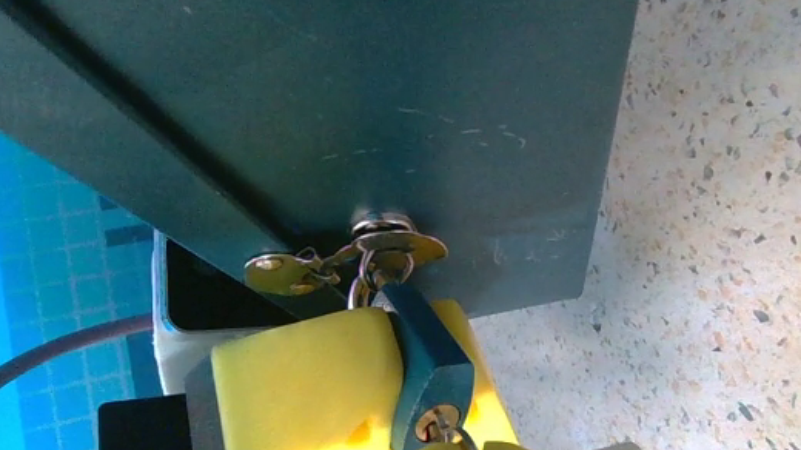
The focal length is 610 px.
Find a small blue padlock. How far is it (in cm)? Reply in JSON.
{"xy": [439, 372], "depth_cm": 9.6}
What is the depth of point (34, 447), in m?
0.630
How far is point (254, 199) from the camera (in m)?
0.096
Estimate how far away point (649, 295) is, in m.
0.177
